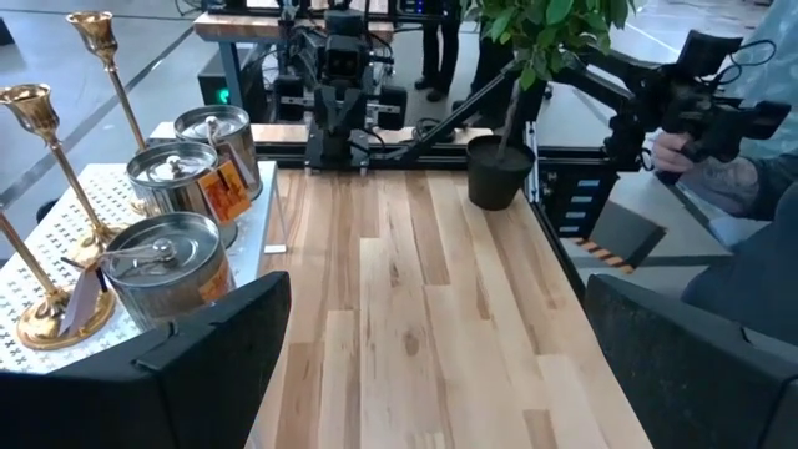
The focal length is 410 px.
How far would my fingertips travel in a straight line to get to the orange label at (220, 182)?

Roughly 0.309 m

